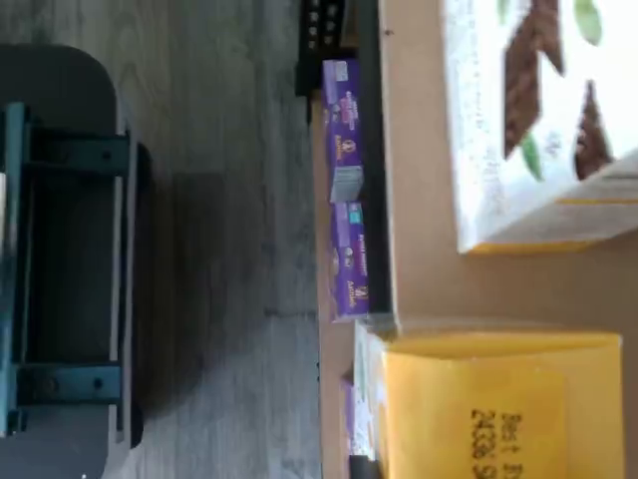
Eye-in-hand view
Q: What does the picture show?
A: It shows several small product boxes on and beside a tan surface, seen from above a grey wood-look floor.
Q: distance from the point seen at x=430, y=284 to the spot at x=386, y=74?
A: 10 centimetres
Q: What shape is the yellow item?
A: Rectangular box
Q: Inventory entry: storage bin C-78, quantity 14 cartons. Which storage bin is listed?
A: The storage bin listed is C-78.
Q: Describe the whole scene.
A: The camera looks down past a tan surface on the right, with a yellow box close to the lens and a white box with leaf pictures above it. Small purple boxes sit lower down beside a dark edge. On the left is a grey wood-look floor with a dark object that has a metal frame.
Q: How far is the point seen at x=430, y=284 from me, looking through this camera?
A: 26 centimetres
